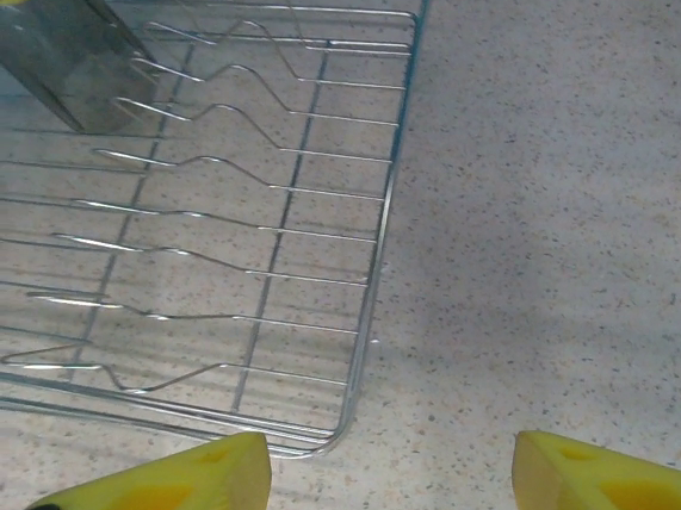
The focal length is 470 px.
<question>After going 10 cm forward, am I still short of the rack seen at (192, 254)?</question>
<answer>yes</answer>
<question>If I wanted my jaws lined up with the rack seen at (192, 254), how far would I slide sideways? Reply in plain English.</question>
<answer>Measured sideways from the fingers, the position of the rack seen at (192, 254) is 13.8 cm to the left.</answer>
